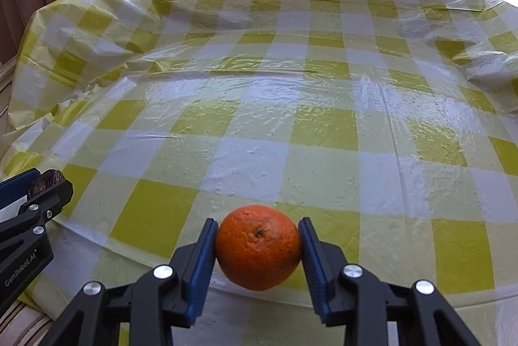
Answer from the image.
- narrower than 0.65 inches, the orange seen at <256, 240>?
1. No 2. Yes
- 1
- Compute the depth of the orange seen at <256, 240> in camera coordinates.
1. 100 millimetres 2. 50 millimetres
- 1
